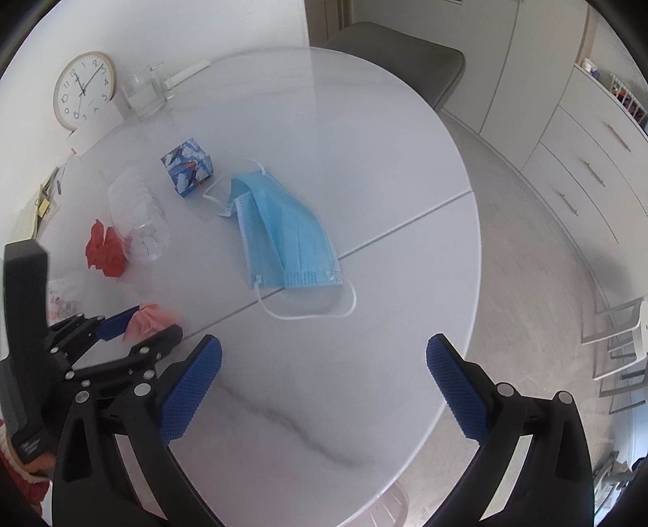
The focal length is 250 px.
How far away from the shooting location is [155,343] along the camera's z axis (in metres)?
0.14

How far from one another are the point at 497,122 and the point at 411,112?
146.2 cm

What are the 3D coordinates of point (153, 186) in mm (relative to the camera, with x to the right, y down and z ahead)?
(-239, -114, 280)

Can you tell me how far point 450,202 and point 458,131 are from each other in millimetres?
1681

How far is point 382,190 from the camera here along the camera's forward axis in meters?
0.24

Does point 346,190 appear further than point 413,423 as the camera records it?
Yes

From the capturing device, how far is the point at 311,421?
0.16 metres

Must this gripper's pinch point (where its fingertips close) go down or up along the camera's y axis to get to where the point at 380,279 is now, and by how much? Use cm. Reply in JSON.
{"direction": "up", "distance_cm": 2.6}

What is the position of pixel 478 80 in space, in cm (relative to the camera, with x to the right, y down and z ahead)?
(100.1, -120.0, 102.8)

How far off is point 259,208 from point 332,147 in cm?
14.9

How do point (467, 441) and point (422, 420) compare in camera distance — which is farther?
point (467, 441)

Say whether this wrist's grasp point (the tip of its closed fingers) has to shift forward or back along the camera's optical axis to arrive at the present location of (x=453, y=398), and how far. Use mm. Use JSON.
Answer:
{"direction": "back", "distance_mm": 54}

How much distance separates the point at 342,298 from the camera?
199 millimetres

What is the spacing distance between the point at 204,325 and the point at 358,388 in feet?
0.45

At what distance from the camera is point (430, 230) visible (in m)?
0.22

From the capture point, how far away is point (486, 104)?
1103mm

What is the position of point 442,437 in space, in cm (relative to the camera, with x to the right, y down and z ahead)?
(45.4, 64.8, 70.9)

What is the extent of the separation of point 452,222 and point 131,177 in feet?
1.16

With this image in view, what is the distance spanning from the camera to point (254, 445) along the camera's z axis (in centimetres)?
15.3

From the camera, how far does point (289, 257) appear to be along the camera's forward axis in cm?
19.0

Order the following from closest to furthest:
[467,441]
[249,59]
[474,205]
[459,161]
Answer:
[474,205] < [459,161] < [249,59] < [467,441]

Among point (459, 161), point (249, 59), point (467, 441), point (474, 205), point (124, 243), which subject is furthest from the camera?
point (467, 441)

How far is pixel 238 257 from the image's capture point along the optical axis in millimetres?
221

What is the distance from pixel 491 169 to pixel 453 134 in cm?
36.7

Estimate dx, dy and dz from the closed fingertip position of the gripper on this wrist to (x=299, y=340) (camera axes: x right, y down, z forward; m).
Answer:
(-0.019, 0.020, 0.058)

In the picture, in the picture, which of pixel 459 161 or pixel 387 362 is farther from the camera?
pixel 459 161

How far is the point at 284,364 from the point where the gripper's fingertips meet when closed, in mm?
71
